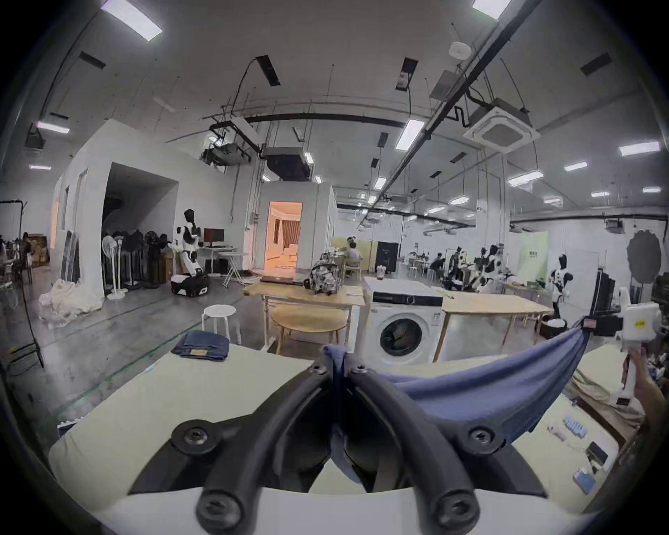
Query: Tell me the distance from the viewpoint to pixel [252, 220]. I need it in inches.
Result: About 232 inches
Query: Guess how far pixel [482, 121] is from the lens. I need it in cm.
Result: About 190 centimetres
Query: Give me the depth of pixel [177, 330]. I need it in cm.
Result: About 187 centimetres
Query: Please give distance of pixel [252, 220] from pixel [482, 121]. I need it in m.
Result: About 6.34 metres
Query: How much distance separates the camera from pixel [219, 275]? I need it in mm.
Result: About 4773 millimetres
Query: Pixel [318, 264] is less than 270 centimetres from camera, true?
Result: Yes
